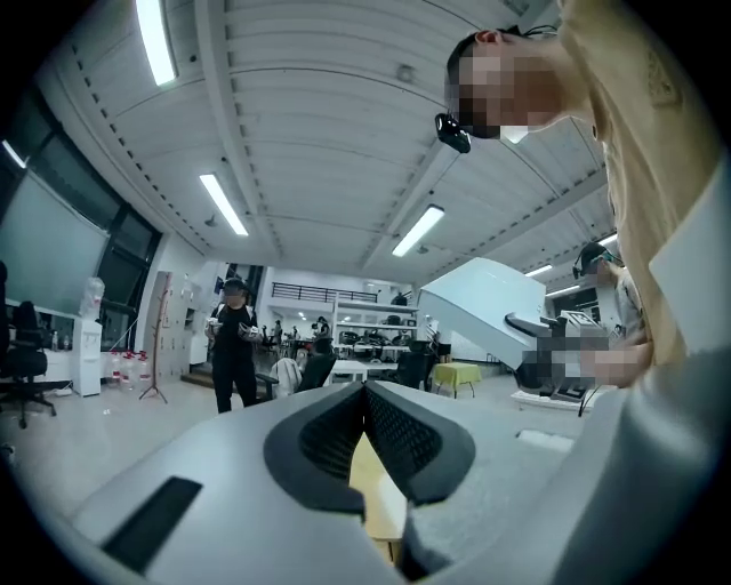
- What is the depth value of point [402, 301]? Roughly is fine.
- about 4.01 metres
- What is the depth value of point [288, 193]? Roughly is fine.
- about 2.16 metres
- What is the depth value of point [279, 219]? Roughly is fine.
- about 2.71 metres
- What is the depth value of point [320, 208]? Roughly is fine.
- about 2.47 metres
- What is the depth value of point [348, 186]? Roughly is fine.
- about 2.07 metres
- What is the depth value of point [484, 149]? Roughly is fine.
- about 1.32 metres
